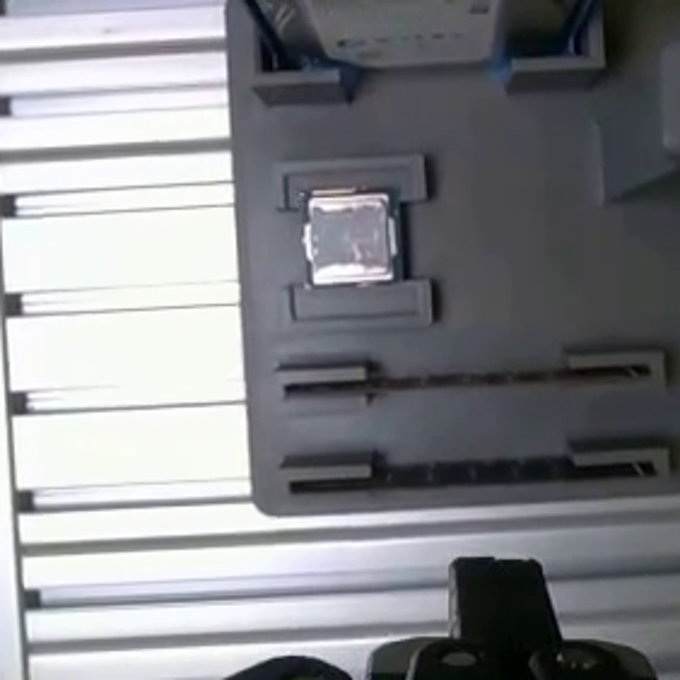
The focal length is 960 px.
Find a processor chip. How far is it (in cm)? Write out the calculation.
Pixel: (350, 225)
Edge pixels: (305, 239), (396, 239)
Span in pixels = 396 - 305 = 91 px
Actual span ≈ 3.4 cm
Distance = focal length × actual span / span in pixels = 960 × 3.4 / 91 = 35.9 cm
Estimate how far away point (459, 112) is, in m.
0.369
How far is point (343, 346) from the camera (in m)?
0.369
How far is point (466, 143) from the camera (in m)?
0.369
